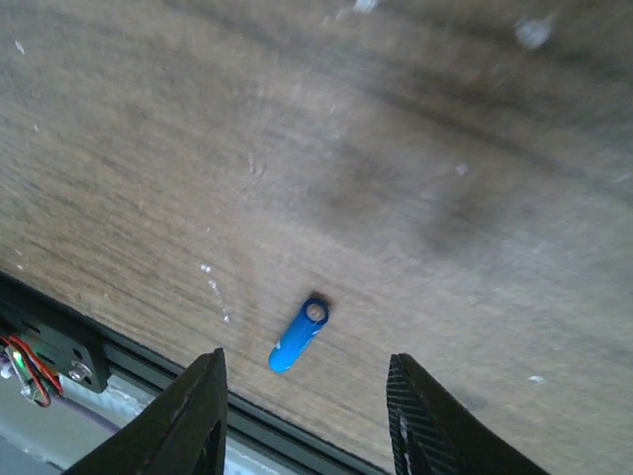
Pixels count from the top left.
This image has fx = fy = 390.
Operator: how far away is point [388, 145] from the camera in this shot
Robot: Approximately 9.5 centimetres
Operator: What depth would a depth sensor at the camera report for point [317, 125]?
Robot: Approximately 9.8 centimetres
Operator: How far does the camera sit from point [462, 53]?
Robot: Approximately 7.7 centimetres
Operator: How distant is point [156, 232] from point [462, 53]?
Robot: Approximately 12.2 centimetres
